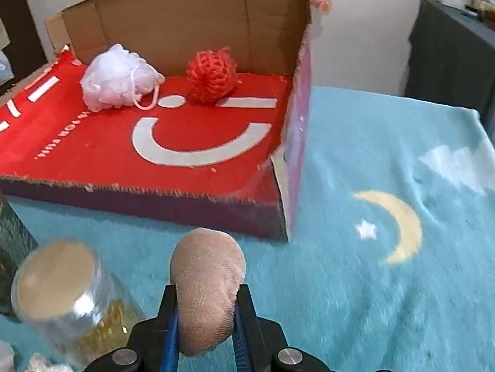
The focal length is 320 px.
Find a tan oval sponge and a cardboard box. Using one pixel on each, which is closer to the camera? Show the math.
Tan oval sponge: at (207, 265), depth ≈ 11.4 cm
Cardboard box: at (225, 165), depth ≈ 25.4 cm
Depths: 11.4 < 25.4
Answer: tan oval sponge
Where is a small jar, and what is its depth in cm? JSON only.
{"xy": [65, 291], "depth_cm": 10.2}
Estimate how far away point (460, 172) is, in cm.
20.8
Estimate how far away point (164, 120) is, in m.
0.323
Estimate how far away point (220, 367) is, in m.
0.148
